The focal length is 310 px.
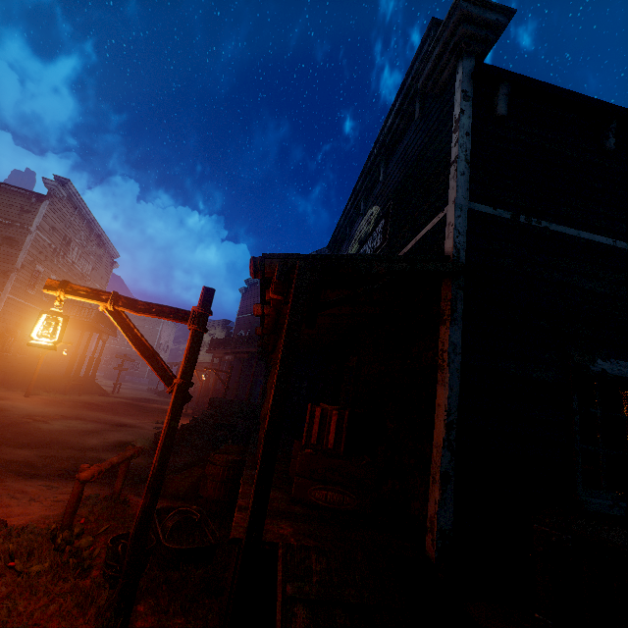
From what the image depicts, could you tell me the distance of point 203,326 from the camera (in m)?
3.67

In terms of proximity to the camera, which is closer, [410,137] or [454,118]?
[454,118]

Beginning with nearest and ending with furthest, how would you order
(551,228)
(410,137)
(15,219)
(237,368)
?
(551,228)
(410,137)
(15,219)
(237,368)

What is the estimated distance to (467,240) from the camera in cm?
395

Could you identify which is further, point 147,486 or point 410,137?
point 410,137

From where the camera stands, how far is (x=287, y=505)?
3.82 m

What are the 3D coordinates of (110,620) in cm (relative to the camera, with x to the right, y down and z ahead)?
(-183, 275, 282)

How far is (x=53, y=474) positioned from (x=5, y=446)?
2456 millimetres

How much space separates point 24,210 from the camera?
1814cm

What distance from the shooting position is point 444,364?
354 cm

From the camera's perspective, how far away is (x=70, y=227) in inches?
859

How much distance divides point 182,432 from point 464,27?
11398 millimetres

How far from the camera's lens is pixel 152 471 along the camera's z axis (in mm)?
3225

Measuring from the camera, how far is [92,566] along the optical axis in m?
3.59

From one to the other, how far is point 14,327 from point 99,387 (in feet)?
24.3

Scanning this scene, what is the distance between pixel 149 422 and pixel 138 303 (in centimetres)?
1379

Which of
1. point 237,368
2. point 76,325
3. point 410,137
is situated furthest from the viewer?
point 237,368

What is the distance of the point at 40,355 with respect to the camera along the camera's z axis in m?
16.4

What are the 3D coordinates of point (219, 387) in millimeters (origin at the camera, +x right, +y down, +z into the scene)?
(-9589, 7403, 31797)

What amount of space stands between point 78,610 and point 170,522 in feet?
4.72

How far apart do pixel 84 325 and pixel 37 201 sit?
8064mm

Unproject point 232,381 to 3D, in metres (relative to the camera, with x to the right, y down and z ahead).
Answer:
(-7.50, 6.15, 28.73)

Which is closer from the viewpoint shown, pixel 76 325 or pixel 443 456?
pixel 443 456
